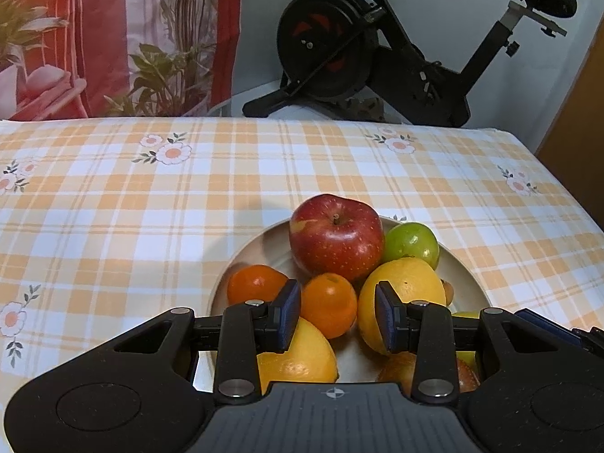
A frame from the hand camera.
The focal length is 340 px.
The span of the red apple from edge to edge is 6.1 centimetres.
Weighing the lemon at x=411, y=276 against the exercise bike for camera distance, the nearer is the lemon.
Seen from the camera, the plate lies at a depth of 20.1 centimetres.
